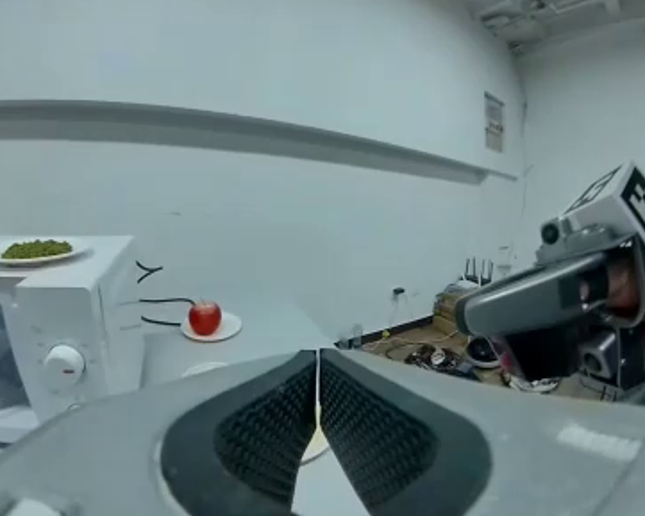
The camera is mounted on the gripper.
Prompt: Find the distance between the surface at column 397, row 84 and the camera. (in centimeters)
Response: 155.4

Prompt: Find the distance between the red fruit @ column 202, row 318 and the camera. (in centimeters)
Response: 61.8

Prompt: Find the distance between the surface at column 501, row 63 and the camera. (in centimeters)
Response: 213.8

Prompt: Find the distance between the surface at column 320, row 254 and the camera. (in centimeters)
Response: 170.9

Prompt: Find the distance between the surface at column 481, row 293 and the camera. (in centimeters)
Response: 16.7

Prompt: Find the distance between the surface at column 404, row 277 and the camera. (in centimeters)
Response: 212.9

